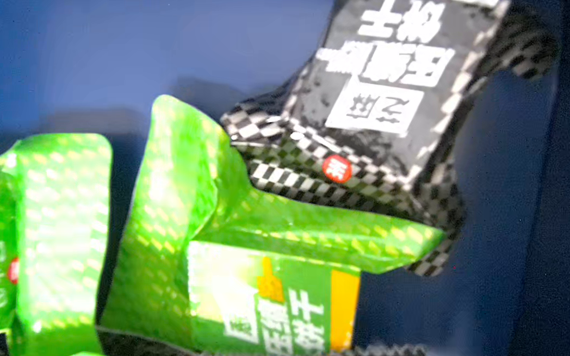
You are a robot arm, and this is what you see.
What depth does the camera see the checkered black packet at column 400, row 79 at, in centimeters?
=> roughly 8.2cm
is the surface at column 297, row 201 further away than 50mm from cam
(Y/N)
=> Y
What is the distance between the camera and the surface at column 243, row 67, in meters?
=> roughly 0.103m
